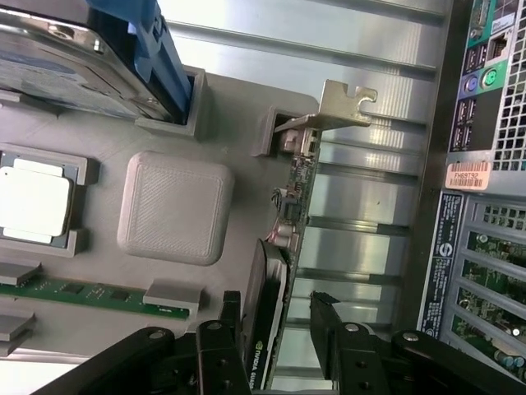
Prompt: If the photo is trimmed a little at a time from the bottom, which of the grey block at <176, 199> or the silver bracket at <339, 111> gets cut off first?
Response: The grey block

Prompt: Would sliding the silver bracket leftward in the image start closing the horizontal gap to the grey block at <176, 199>?
Response: Yes

Prompt: Tapping the silver bracket on its left side as the camera sees it: will that move the silver bracket away from the grey block at <176, 199>?
Response: Yes

Prompt: Reading the photo row by row from the top, which of the grey block at <176, 199> or the silver bracket would you reach first?
Response: The silver bracket

